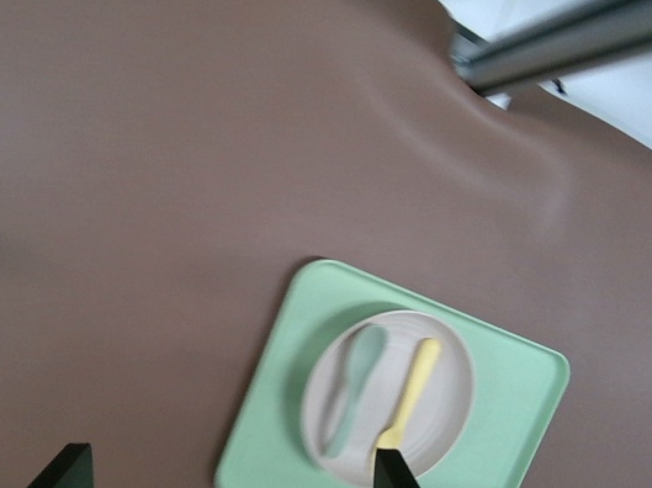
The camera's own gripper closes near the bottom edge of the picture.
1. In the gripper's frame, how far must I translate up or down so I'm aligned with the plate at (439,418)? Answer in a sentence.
It's 107 millimetres down in the gripper's frame.
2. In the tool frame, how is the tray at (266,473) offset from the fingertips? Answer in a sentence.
You'd move 13 millimetres to the right, 151 millimetres down and 314 millimetres forward.
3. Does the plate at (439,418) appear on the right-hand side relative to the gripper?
yes
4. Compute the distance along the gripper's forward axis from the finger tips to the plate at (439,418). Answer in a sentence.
The plate at (439,418) is 354 millimetres ahead.
